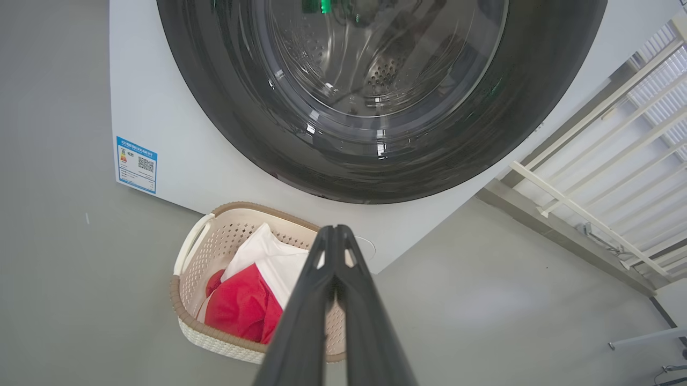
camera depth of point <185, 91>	35.9 cm
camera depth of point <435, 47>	35.5 cm
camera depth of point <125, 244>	41.9 cm
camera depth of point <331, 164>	42.5 cm
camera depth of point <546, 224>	142.0 cm
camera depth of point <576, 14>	26.7 cm
